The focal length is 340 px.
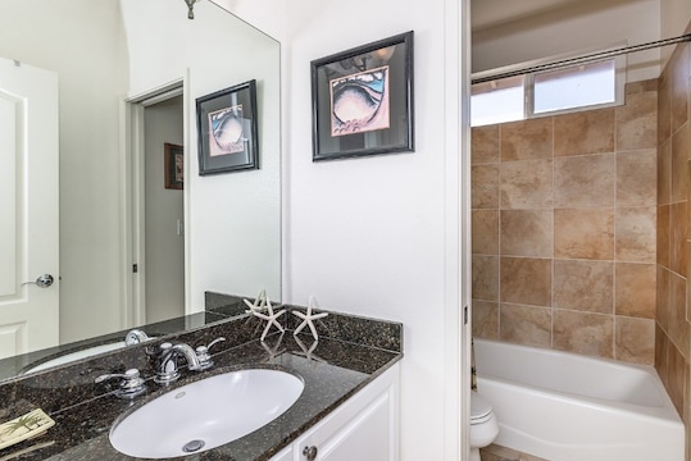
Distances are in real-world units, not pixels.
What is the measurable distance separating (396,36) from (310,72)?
42cm

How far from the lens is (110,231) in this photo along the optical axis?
3.56ft

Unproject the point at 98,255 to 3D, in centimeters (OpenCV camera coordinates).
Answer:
(-73, 7, 106)

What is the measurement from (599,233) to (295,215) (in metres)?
1.98

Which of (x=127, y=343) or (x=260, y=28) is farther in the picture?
(x=260, y=28)

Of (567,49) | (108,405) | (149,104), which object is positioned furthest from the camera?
(567,49)

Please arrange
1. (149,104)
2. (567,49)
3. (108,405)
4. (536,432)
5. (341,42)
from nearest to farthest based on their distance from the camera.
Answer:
(108,405)
(149,104)
(341,42)
(536,432)
(567,49)

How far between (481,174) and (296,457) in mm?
2309

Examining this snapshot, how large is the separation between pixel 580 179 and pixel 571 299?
82cm

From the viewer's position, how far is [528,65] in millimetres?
2109

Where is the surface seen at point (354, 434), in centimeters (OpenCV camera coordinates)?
(3, 60, 99)

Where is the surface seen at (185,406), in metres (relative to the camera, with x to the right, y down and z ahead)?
(-0.46, 0.52, 1.03)

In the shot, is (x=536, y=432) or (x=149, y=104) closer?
(x=149, y=104)

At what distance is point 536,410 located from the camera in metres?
1.74

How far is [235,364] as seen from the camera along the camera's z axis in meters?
1.17

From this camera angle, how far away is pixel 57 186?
0.99 m

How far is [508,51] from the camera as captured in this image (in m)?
2.41

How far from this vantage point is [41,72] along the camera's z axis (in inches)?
37.7

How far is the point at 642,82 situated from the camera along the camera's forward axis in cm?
195

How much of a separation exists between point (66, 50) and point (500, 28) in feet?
8.46

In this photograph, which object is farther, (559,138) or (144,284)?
(559,138)

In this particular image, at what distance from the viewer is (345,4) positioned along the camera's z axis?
1.37 m

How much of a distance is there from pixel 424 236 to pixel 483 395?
1260mm
